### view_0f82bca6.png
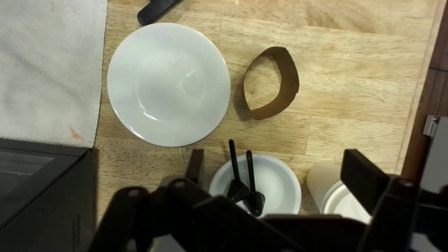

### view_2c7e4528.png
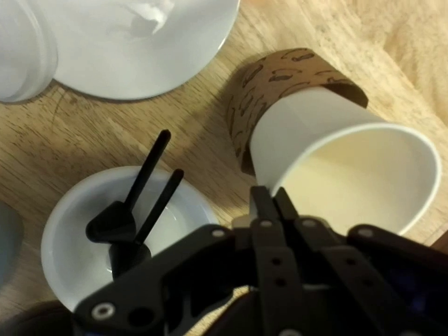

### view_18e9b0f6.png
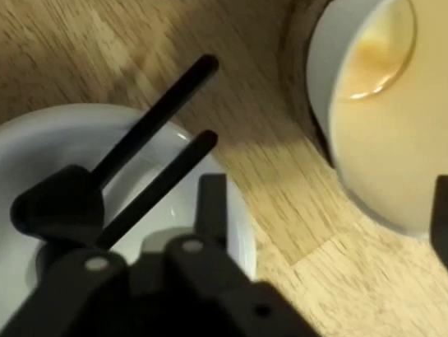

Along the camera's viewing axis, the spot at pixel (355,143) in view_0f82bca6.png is 406 mm out.
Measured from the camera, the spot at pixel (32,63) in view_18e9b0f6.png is 259 mm away.
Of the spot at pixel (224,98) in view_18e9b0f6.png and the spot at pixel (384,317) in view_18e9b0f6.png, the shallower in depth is the spot at pixel (224,98) in view_18e9b0f6.png.
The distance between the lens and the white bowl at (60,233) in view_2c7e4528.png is 251 mm.
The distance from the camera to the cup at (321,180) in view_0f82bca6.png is 363 mm.
